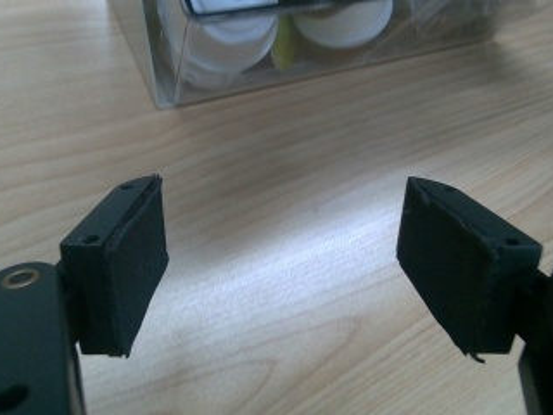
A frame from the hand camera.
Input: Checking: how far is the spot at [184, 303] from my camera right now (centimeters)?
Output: approximately 14.8 centimetres
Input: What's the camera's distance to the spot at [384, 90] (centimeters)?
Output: approximately 23.9 centimetres
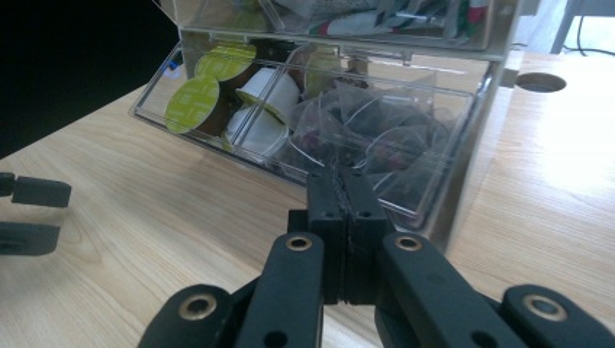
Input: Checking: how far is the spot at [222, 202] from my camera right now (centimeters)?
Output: approximately 29.0 centimetres
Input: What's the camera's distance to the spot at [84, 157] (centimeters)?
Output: approximately 39.0 centimetres
